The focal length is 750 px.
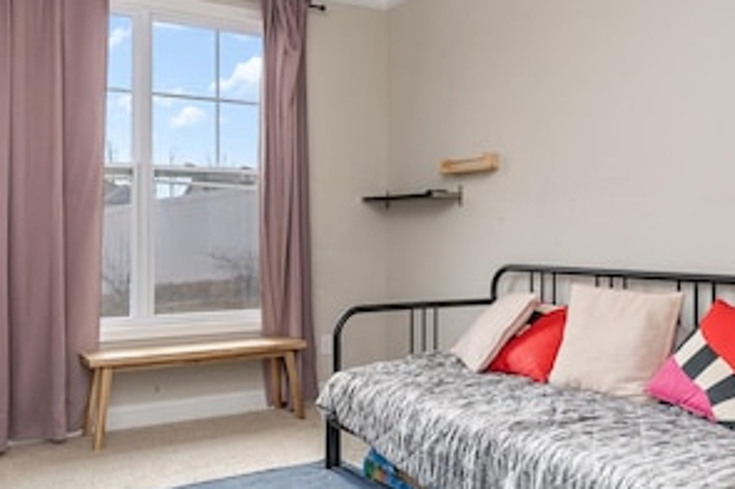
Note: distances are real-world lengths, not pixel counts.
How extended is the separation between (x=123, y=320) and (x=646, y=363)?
104 inches

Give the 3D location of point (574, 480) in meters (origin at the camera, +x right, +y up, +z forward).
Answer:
(0.57, -0.65, 2.07)

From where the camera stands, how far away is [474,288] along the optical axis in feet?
13.5

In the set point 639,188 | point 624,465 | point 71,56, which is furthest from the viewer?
point 71,56

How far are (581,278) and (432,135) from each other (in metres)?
1.40

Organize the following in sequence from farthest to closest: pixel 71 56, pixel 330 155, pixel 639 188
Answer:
pixel 330 155 > pixel 71 56 > pixel 639 188

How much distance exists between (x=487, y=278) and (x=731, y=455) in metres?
2.04

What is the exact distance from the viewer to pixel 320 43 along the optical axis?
457 centimetres

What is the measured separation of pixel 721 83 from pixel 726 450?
1.43 metres

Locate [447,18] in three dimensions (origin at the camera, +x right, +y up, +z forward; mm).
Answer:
(461, 1304, 4284)

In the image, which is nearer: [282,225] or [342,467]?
[342,467]

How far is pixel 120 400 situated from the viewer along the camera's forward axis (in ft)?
13.0

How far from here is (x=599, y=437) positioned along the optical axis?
2235mm

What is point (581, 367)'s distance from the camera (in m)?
2.90

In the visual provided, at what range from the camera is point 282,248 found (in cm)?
436

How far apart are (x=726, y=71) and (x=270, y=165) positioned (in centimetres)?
246

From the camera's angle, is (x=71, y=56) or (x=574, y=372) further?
(x=71, y=56)

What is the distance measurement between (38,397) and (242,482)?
4.10 ft

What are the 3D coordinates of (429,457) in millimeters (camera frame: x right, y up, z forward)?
(217, -737, 2610)

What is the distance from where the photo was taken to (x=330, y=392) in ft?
10.6

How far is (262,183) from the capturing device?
433cm

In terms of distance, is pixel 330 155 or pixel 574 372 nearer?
pixel 574 372

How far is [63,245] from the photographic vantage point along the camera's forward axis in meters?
3.68
